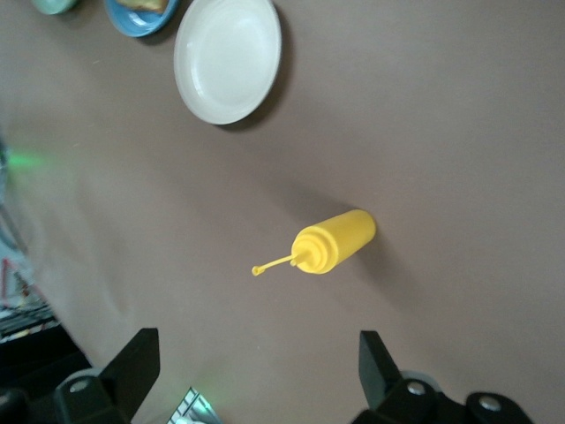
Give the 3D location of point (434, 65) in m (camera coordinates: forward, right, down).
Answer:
(0.377, 0.167, -0.164)

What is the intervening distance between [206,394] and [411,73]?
639 millimetres

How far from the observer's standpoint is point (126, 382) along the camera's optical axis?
0.119m

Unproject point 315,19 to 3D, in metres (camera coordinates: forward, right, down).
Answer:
(0.445, 0.041, -0.254)

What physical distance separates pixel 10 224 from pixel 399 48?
1.169 m

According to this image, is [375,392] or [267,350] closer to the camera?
[375,392]

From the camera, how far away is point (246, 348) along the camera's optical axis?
22.71 inches

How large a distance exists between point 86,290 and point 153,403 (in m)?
0.316

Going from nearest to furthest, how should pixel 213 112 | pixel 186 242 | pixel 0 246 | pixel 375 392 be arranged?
pixel 375 392, pixel 213 112, pixel 186 242, pixel 0 246

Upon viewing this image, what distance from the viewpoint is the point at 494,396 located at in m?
0.097

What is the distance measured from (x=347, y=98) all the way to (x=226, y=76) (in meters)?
0.205

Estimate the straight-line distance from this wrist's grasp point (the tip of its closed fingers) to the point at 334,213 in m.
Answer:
0.313

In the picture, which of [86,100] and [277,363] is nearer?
[277,363]

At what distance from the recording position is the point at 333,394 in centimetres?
49.6

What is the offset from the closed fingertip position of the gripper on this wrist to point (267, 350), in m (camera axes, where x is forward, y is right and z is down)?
(0.389, -0.018, 0.162)

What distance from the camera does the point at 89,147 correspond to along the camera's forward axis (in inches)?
29.75

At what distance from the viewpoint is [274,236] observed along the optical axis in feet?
1.701

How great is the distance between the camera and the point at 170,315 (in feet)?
2.209

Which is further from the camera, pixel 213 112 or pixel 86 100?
pixel 86 100

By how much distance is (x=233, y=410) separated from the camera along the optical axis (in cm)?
61.2

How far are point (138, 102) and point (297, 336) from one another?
0.517 m

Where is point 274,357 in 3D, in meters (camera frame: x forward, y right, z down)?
(0.546, -0.015, 0.231)

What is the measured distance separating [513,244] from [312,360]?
12.36 inches

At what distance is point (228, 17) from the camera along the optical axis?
511mm

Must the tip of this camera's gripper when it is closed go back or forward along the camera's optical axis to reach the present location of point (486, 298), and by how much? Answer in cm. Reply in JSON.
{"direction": "forward", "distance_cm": 21.0}

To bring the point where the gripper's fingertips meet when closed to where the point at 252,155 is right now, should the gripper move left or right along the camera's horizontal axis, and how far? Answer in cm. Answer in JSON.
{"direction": "left", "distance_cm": 3.8}

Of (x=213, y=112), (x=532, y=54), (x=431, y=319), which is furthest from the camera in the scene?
(x=213, y=112)
